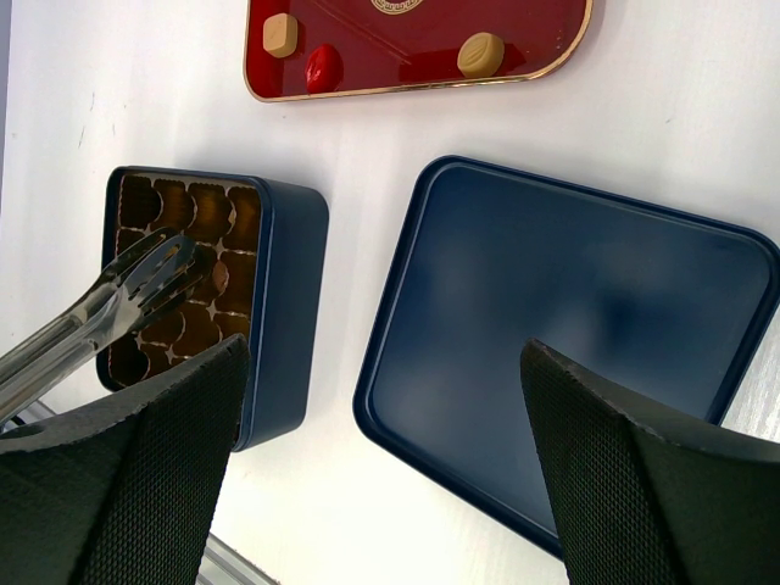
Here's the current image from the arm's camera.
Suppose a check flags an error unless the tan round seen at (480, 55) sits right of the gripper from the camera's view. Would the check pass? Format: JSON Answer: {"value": "yes"}
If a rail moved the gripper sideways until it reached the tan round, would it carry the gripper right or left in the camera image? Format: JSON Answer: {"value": "right"}
